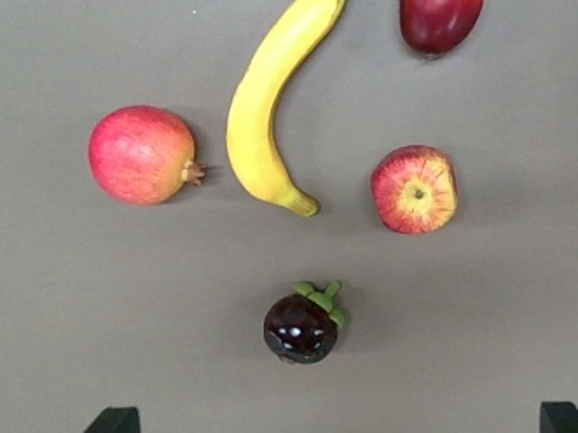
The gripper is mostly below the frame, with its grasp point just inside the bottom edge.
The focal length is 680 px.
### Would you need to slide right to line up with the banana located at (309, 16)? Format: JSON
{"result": false}

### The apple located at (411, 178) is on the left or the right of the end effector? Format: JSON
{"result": "right"}

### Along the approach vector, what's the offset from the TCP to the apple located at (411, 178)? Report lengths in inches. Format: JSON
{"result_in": 13.8}

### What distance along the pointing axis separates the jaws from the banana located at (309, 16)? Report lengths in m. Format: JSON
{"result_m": 0.362}

